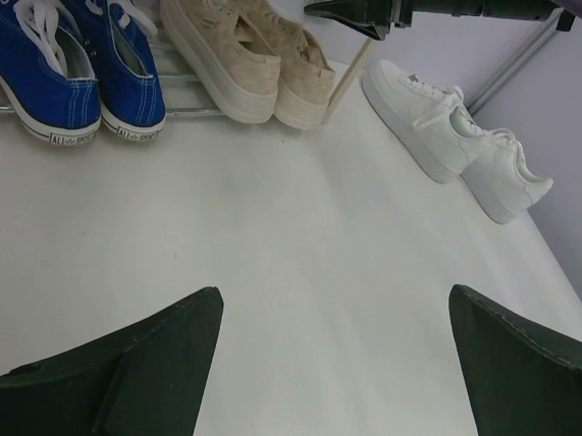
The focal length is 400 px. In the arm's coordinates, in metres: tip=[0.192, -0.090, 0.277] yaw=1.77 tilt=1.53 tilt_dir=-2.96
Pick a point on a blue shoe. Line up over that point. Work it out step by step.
Blue shoe: pixel (48, 82)
Where the gripper would land: (188, 433)
Error right in the picture ≈ -0.197 m
Error up in the picture ≈ 0.246 m
Picture right, in the arm's axes = (cos(yaw), sin(yaw)) = (cos(1.77), sin(1.77)) = (-0.198, 0.980)
Picture up, in the arm's axes = (-sin(yaw), cos(yaw)) = (-0.980, -0.198)
Move = error right × picture right + error up × picture up = -0.197 × (-0.198, 0.980) + 0.246 × (-0.980, -0.198) = (-0.202, -0.242) m
New position = tip + move = (0.192, -0.090) + (-0.202, -0.242) = (-0.010, -0.332) m
Distance to move = √((-0.202)² + (-0.242)²) = 0.315 m
Lined up already (within 0.02 m)? 0.315 ≥ 0.02, so no
